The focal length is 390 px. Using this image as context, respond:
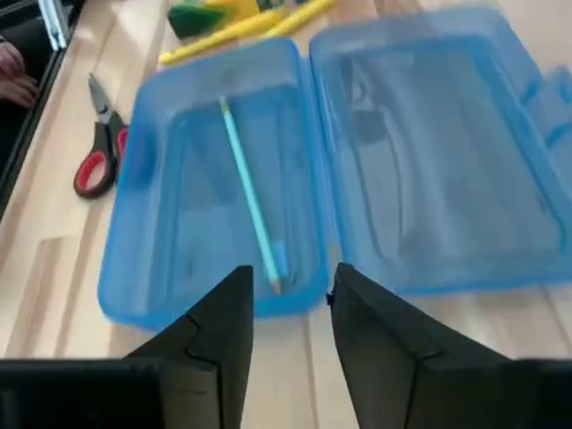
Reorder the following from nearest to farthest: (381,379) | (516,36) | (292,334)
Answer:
(381,379) → (292,334) → (516,36)

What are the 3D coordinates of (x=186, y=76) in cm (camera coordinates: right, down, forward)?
(-8.4, -11.5, 31.9)

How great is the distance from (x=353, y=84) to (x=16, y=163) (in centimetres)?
33.0

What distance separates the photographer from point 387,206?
0.807 feet

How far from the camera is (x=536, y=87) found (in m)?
0.265

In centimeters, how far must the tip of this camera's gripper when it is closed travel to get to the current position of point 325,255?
12.7

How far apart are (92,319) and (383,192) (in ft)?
0.695

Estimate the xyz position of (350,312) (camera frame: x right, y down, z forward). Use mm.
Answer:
(14, 22, 87)

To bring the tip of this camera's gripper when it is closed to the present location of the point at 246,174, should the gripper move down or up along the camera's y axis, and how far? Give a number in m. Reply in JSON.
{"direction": "up", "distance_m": 0.048}

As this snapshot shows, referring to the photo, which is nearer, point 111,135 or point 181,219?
point 181,219

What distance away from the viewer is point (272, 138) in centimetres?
29.6

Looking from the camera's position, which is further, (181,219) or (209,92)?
(209,92)

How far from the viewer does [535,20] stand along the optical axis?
0.979 ft

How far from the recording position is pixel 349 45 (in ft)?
1.090

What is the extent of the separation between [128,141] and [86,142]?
0.104m

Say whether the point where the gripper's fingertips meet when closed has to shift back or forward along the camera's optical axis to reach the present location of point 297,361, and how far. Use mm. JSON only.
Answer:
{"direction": "forward", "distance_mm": 102}

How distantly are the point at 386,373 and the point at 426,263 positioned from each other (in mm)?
161

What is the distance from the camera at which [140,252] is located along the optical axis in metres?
0.261

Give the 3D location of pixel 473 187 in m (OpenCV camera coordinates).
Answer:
(0.110, -0.016, 0.239)

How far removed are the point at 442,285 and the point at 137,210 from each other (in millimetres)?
204

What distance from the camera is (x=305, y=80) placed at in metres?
0.306

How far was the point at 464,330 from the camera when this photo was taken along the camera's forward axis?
0.202 metres

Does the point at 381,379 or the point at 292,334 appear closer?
the point at 381,379

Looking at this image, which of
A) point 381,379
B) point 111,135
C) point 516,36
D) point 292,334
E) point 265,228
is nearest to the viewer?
point 381,379

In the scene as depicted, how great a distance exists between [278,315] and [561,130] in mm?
203

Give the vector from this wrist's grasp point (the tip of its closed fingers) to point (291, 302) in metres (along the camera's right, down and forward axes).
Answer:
(0.002, 0.031, 0.115)

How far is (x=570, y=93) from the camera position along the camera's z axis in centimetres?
25.8
